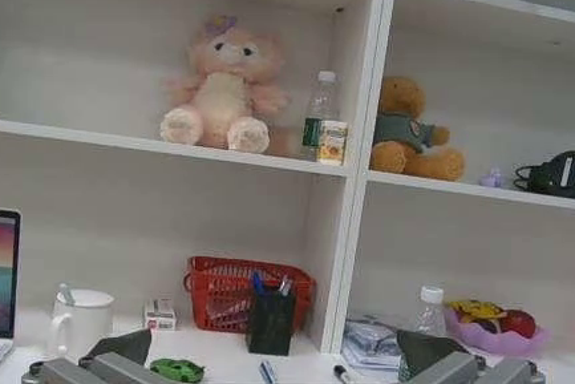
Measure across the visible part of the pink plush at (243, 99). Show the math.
True size ≈ 18.8 cm
Edge pixels: (191, 76), (278, 115)
Size in pixels = √((278 − 191)² + (115 − 76)²) = 95 px
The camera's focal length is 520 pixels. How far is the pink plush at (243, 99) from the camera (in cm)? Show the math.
Depth = focal length × true size ÷ size in pixels = 520 × 18.8 ÷ 95 = 102.9 cm
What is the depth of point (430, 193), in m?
1.207
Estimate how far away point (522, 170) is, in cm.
123.4
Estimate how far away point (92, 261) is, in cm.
111.8
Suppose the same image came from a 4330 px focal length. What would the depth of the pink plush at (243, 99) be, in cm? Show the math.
Depth = focal length × true size ÷ size in pixels = 4330 × 18.8 ÷ 95 = 856.9 cm
